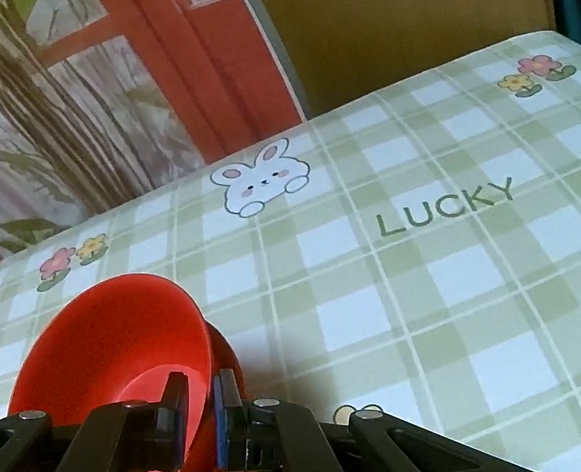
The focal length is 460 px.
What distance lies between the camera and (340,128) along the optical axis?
0.384m

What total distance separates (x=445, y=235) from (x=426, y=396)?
0.319ft

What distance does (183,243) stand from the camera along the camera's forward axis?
343 mm

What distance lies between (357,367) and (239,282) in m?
0.101

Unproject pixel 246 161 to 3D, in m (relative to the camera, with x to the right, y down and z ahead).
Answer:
(-0.037, -0.064, 0.400)

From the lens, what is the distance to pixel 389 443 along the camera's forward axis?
7.8cm

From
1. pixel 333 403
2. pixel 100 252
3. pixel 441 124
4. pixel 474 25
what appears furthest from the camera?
pixel 474 25

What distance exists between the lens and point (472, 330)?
0.214 meters

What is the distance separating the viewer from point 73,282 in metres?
0.358

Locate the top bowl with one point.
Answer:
[108, 354]

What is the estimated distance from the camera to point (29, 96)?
371 mm

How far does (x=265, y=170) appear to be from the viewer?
0.376 metres

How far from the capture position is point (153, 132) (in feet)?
1.400

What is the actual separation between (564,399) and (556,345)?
1.05 inches

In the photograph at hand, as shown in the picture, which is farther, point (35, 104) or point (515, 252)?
point (35, 104)

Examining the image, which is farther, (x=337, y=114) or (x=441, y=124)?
(x=337, y=114)

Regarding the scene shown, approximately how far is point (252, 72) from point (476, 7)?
0.238 meters

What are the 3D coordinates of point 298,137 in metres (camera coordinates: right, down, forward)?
(0.008, -0.084, 0.398)
